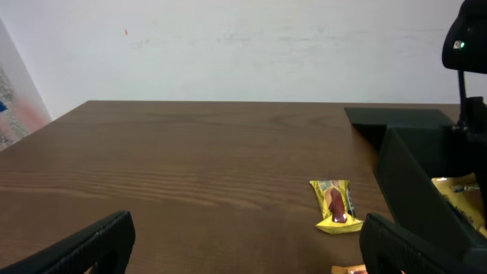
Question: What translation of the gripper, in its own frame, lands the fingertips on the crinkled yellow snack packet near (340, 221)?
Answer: 4.1 inches to the right / 5.1 inches down / 5.2 inches forward

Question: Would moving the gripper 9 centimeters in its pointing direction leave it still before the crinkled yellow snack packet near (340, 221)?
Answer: Yep

